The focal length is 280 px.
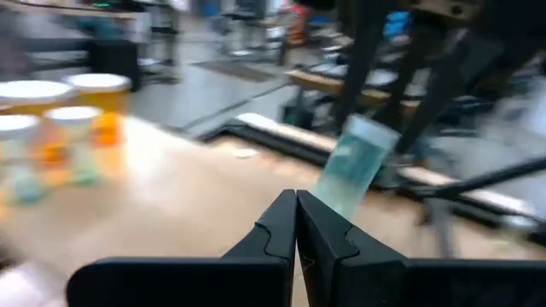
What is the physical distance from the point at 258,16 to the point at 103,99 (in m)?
5.473

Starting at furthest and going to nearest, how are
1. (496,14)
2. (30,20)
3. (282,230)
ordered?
(30,20) → (496,14) → (282,230)

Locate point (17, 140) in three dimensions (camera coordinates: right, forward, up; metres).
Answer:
(-0.173, 0.183, 0.010)

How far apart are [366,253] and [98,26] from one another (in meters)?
3.982

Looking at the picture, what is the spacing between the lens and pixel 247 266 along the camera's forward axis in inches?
1.34

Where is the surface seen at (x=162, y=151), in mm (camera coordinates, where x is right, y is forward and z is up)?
(-124, 304, 5)

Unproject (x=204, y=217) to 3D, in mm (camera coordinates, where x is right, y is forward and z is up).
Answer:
(-58, 227, -50)

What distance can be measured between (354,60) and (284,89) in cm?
430.2

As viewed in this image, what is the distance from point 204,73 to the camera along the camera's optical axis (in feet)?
14.462

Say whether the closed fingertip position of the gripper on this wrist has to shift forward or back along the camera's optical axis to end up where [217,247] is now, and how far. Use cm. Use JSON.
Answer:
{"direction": "forward", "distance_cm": 9.1}

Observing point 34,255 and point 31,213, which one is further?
point 31,213

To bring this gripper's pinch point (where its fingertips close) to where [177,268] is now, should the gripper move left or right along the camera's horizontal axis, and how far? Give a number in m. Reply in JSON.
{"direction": "left", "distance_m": 0.022}

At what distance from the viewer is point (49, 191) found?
0.724 ft

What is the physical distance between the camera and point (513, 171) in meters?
0.485

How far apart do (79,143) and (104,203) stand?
0.170ft

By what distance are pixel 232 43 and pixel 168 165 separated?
5.593 metres

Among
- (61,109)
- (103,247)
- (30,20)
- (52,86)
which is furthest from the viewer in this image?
(30,20)

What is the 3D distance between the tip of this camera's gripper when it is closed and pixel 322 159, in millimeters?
551

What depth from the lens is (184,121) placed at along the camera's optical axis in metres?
2.781

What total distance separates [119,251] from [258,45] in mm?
5579

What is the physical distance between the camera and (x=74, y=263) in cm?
16.9

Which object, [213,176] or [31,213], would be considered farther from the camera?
[213,176]

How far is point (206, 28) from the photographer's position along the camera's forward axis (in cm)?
536.4

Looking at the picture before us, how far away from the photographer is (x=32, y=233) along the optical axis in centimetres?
18.4

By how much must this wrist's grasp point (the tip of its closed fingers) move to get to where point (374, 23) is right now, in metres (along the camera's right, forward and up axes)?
(0.046, 0.044, 0.093)

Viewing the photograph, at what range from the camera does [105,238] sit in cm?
19.0

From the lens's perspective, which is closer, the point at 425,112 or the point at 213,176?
the point at 425,112
